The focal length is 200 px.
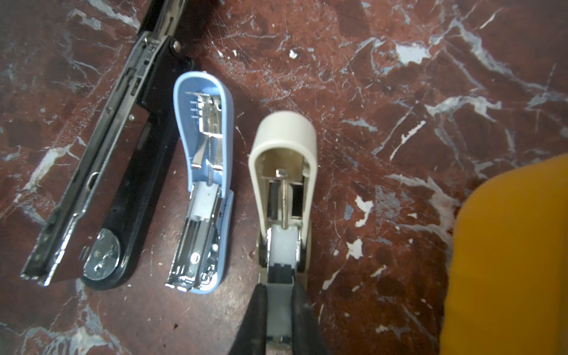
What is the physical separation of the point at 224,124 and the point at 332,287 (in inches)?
4.03

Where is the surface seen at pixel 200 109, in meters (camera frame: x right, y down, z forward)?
(-0.040, -0.034, 0.105)

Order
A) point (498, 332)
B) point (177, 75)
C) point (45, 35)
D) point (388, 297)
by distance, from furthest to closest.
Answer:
point (45, 35), point (177, 75), point (388, 297), point (498, 332)

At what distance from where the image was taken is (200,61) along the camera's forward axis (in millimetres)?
148

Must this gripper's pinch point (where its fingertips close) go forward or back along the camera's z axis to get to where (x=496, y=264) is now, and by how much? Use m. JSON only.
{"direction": "back", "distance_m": 0.017}

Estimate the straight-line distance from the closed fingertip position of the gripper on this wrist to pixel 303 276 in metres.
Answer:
0.018

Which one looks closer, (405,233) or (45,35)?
(405,233)

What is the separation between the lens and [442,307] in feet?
0.353

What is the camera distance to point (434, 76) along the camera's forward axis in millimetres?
128

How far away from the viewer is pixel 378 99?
5.10 inches

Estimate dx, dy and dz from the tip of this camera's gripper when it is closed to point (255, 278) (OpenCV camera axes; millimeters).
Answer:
(-12, 5, 26)

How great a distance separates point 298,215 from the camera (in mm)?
96

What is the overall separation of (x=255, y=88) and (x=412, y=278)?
0.481 ft

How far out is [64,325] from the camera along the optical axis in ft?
0.419

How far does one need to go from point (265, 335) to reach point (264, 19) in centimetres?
17.9

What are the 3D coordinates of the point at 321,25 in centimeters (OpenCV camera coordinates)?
(3.2, -10.2, 14.2)

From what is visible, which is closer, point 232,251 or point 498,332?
point 498,332

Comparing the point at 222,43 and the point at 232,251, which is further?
the point at 222,43

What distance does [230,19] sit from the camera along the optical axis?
0.151m

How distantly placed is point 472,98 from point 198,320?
0.689 feet

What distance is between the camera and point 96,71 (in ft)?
0.514

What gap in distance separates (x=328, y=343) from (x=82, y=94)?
23.5 centimetres

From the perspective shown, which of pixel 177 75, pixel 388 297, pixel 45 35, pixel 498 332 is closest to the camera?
pixel 498 332

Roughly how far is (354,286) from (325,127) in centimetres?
9.1

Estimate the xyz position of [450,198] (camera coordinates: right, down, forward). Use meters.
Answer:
(0.101, 0.011, 0.116)

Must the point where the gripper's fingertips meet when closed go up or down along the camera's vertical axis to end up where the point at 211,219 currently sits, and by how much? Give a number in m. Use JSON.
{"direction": "up", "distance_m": 0.029}

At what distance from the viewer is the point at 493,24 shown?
0.424 ft
